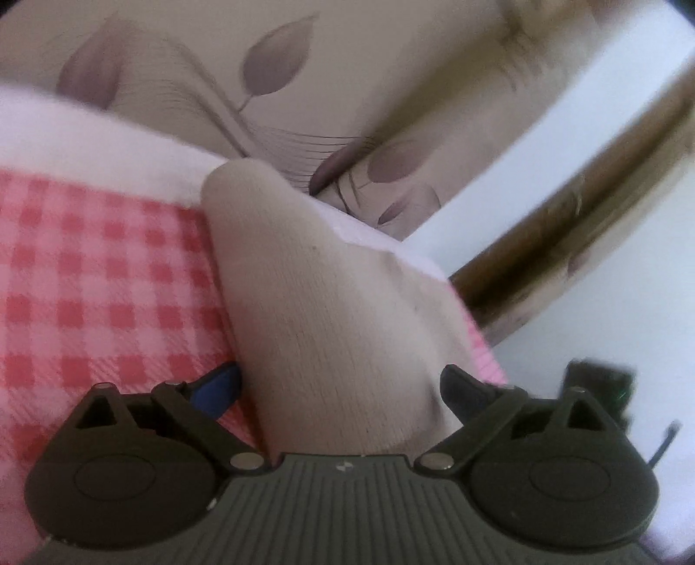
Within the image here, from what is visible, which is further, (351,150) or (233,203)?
(351,150)

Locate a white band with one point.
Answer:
(87, 130)

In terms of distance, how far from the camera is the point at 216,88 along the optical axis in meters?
0.205

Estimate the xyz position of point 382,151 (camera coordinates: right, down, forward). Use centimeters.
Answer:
(3.9, -15.1, 33.5)

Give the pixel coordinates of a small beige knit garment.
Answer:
(321,296)

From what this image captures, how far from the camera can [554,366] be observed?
1.307 meters

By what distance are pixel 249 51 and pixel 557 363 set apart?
163.5 cm

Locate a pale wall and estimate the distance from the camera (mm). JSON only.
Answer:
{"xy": [607, 304], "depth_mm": 1158}

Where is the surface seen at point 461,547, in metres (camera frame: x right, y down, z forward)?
(0.019, 0.042, 0.038)

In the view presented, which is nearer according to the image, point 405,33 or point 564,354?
point 405,33

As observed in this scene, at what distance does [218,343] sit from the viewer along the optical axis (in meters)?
0.154

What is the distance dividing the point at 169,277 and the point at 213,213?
0.142ft

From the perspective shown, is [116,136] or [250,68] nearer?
[116,136]

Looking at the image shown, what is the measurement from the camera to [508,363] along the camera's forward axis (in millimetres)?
1420

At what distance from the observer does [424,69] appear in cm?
27.5

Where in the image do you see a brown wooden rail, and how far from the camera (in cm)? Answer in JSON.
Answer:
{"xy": [564, 208], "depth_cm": 86.2}

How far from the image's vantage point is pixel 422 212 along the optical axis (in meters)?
0.537

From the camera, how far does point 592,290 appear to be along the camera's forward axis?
1188 millimetres

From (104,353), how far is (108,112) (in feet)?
0.618

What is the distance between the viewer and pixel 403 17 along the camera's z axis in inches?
8.17

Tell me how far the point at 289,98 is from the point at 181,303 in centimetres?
20.4
